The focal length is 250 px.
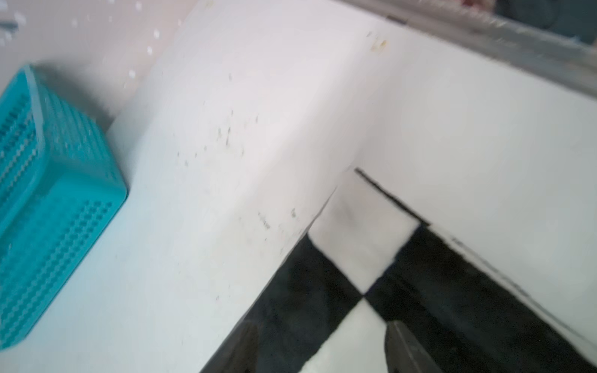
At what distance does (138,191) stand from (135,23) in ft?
0.935

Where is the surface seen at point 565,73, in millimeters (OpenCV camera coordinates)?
(193, -76, 167)

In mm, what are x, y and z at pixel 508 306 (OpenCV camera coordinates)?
(131, 70, 146)

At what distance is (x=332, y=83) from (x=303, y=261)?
0.549ft

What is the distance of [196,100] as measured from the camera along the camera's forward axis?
362mm

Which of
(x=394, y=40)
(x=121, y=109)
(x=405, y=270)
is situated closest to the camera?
(x=405, y=270)

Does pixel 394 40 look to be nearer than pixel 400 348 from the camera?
No

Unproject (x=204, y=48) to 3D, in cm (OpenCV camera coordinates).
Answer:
(-13.5, -18.9, 38.7)

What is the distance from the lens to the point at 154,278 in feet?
0.987

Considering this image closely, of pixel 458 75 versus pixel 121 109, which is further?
pixel 121 109

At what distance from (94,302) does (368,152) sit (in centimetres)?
38.3

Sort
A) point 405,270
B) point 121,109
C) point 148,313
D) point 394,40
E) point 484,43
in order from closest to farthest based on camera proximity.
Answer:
point 405,270 < point 484,43 < point 394,40 < point 148,313 < point 121,109

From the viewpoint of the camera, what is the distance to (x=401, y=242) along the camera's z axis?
187mm

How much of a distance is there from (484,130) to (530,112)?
3.1cm

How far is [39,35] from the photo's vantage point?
411mm

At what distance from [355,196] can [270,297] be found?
0.368 ft

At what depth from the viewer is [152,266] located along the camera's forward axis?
308mm

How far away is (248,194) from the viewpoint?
0.269m

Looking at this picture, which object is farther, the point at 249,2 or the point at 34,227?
the point at 249,2

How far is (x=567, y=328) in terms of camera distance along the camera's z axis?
0.132 metres

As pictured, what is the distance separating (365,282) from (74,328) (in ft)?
1.278

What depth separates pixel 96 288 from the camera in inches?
13.82

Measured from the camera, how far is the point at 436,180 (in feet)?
0.615
